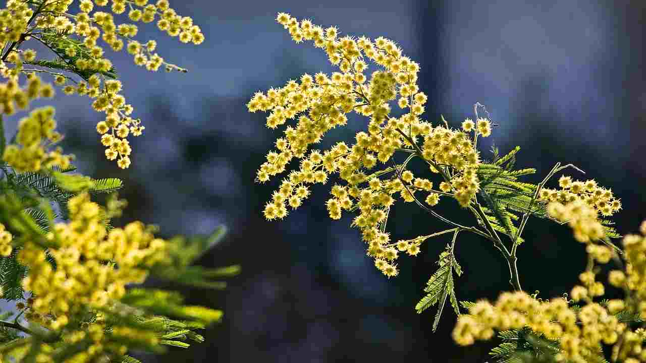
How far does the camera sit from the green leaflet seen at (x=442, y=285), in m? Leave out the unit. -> 0.454
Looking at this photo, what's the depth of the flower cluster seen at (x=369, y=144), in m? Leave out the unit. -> 0.437
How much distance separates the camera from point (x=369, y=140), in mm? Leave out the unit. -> 436
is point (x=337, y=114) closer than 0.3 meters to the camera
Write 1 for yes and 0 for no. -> 0
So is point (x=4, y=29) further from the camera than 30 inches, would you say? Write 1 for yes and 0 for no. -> 0
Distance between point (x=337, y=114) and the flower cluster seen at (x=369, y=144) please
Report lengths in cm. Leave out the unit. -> 3.0
